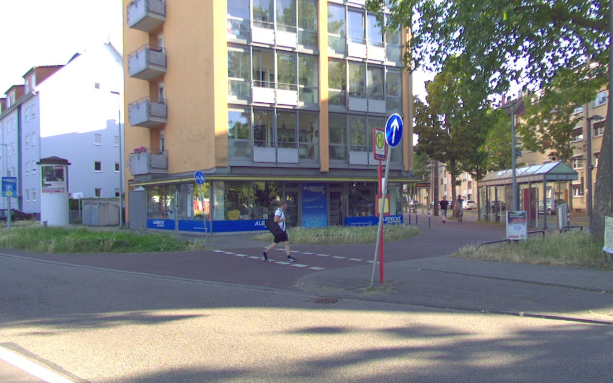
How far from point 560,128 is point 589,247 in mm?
31055

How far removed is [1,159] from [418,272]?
6379cm

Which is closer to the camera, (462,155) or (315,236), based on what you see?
(315,236)

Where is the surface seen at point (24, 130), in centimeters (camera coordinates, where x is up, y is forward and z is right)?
(634, 4888, -2983)

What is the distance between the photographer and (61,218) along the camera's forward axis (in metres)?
25.7

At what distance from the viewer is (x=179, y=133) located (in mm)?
23764

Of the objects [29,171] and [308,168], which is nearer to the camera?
[308,168]

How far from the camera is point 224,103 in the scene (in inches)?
797

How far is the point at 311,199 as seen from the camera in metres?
23.2

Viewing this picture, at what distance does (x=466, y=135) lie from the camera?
1170 inches

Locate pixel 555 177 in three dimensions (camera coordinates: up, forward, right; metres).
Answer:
(0.62, 19.63, 11.53)

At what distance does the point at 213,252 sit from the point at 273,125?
8.21 m

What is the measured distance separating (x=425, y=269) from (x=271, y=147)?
535 inches

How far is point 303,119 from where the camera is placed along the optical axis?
23.3 metres

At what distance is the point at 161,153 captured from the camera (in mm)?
26859

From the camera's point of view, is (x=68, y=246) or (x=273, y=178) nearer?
(x=68, y=246)

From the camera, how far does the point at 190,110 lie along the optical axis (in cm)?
2281

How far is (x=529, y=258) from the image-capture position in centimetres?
1147

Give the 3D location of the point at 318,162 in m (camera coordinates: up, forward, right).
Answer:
(1.40, 22.00, 0.65)

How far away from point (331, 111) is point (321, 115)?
0.67 meters

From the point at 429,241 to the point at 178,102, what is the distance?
14.8 metres

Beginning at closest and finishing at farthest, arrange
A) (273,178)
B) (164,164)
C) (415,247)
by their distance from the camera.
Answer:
(415,247), (273,178), (164,164)

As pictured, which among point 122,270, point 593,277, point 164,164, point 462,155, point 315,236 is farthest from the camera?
point 462,155
